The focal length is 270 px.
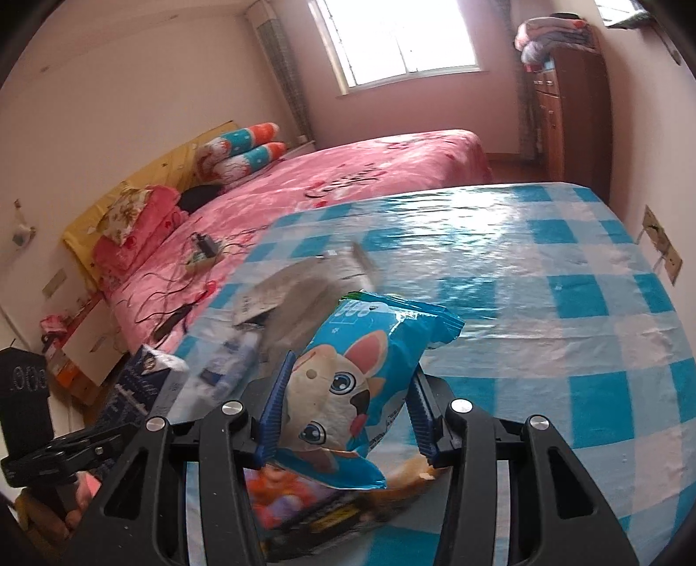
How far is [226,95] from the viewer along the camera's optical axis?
2.08 m

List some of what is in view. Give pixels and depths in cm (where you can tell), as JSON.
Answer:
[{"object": "orange printed wrapper", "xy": [296, 493], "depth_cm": 12.0}, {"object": "blue snack packet", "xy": [362, 383], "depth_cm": 9.1}, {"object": "pink bed", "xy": [349, 182], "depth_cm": 90.9}, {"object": "clear plastic bottle", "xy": [230, 366]}]

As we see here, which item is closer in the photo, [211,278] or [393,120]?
[211,278]

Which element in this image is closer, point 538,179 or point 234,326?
point 234,326

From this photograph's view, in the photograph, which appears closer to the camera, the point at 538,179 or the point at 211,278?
the point at 211,278

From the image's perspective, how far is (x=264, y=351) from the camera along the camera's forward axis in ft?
0.78

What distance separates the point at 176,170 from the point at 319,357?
2.45 metres

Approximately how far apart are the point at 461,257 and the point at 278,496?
0.28 m

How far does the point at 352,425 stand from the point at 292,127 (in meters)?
3.34

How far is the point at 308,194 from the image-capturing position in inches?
37.57

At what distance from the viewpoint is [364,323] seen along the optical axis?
0.11 m

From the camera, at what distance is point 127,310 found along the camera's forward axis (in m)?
0.80

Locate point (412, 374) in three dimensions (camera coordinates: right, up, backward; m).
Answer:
(0.025, -0.035, -0.098)

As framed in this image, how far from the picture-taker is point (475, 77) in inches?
63.43

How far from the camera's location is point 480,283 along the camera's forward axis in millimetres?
238

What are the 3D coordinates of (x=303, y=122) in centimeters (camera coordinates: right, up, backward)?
(-50.5, 180.9, -264.7)

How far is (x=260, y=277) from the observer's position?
0.39 metres

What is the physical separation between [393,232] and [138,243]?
63.06 inches
